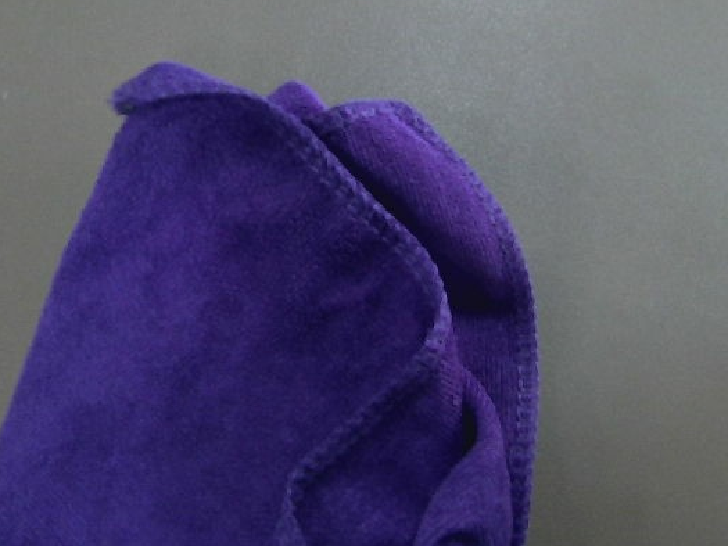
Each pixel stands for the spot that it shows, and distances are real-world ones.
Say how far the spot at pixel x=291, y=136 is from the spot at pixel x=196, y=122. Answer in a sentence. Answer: I get 2.4 cm.
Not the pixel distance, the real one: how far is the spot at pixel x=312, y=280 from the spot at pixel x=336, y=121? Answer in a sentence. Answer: My estimate is 3.9 cm.
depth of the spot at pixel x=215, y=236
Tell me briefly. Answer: Maybe 16.2 cm.
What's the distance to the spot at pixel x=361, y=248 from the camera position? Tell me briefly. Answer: Estimated at 15.6 cm.
